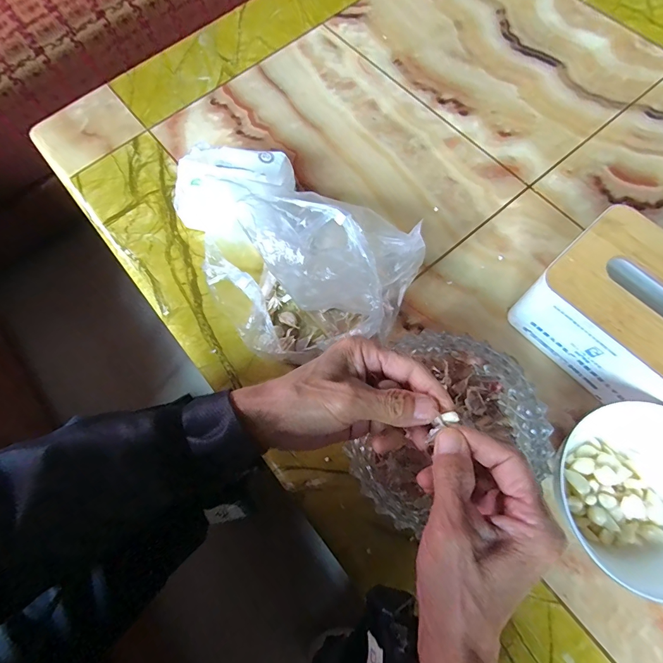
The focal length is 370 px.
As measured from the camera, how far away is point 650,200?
0.453m

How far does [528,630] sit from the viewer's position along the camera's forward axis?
32.3 centimetres

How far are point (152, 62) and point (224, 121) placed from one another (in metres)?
0.179

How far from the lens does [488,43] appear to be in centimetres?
55.0

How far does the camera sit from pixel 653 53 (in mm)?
533

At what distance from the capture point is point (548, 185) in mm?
468

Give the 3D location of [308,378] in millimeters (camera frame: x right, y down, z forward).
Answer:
(-16, 32, 255)

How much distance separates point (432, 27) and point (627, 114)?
0.999 ft

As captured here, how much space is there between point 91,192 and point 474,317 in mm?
517

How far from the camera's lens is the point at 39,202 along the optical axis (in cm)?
90.3

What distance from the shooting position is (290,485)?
372 millimetres

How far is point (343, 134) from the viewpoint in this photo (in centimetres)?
50.6

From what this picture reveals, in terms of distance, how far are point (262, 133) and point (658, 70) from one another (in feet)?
1.845

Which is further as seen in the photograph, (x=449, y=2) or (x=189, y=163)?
(x=449, y=2)

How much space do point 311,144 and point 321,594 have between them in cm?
79.9

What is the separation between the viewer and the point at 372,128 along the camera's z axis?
506 millimetres

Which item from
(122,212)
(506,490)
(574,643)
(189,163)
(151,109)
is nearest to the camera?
(506,490)

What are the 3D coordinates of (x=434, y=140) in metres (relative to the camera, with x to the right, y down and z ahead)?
(0.137, -0.253, 0.496)

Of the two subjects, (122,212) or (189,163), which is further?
(122,212)

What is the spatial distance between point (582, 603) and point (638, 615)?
0.045 metres

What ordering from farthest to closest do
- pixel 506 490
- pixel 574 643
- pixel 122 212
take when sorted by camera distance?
1. pixel 122 212
2. pixel 574 643
3. pixel 506 490

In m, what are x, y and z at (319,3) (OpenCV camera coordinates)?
(-0.020, -0.522, 0.594)

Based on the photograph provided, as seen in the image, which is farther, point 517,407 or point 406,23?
point 406,23
